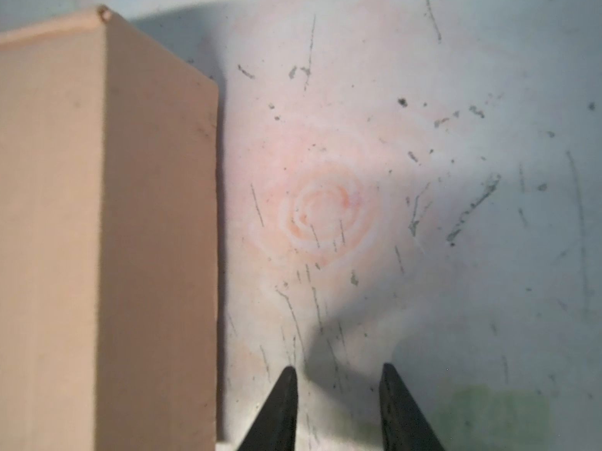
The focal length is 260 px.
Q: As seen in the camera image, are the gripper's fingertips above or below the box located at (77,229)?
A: below
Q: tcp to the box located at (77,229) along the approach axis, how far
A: approx. 0.7 centimetres
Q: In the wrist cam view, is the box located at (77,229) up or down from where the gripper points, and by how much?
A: up: 5.4 centimetres
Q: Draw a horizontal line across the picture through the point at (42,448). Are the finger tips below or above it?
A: above
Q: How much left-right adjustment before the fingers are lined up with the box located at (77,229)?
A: left: 7.3 centimetres
